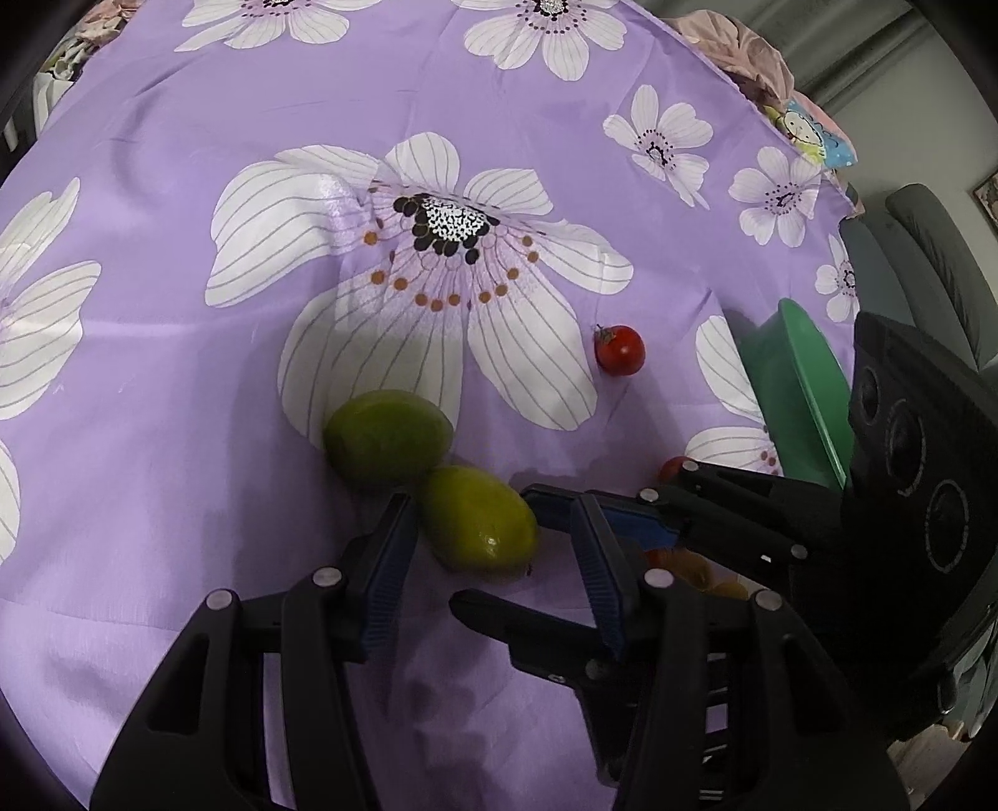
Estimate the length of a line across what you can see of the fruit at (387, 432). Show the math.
Physical size ~ 3.1 cm
Endpoints: (375, 391), (402, 483)
Apparent size = sqrt((402 - 375)**2 + (483 - 391)**2) = 96 px
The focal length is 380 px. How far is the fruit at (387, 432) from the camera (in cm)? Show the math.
Depth = focal length * physical size / apparent size = 380 * 3.1 / 96 = 12.3 cm
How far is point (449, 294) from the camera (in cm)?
17.1
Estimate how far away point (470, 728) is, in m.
0.105
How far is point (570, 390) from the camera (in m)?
0.195
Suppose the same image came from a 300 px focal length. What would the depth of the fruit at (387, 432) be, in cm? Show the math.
Depth = focal length * physical size / apparent size = 300 * 3.1 / 96 = 9.7 cm
